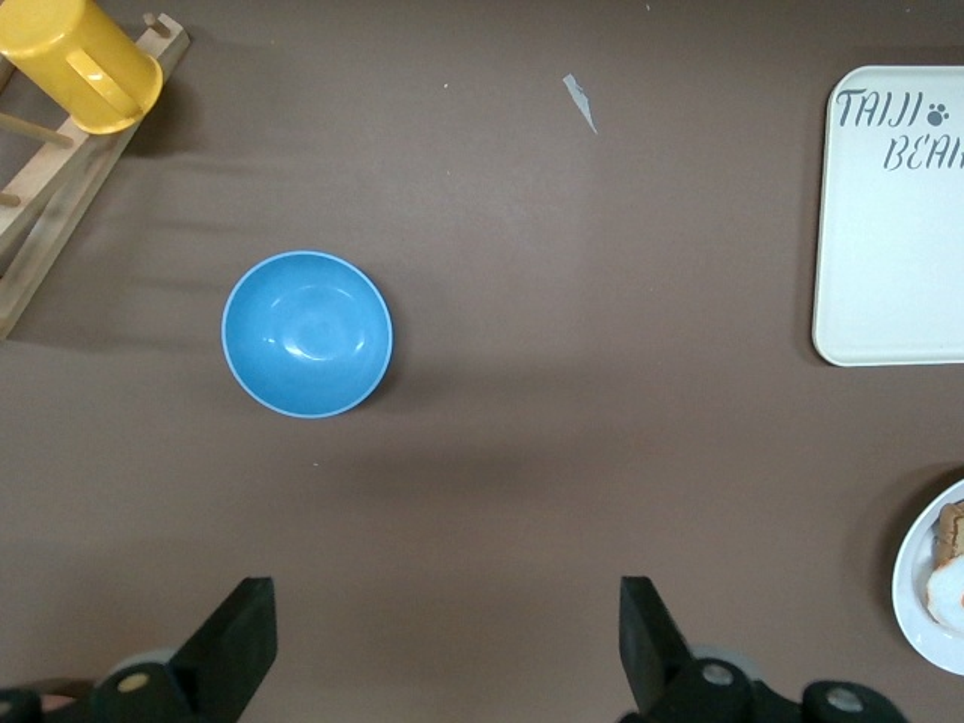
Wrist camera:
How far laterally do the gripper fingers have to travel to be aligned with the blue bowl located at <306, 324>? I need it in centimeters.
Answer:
left by 15 cm
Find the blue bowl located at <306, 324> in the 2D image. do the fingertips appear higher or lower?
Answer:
lower
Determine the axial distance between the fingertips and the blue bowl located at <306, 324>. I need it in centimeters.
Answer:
approx. 35 cm
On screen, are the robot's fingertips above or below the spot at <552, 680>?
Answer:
above
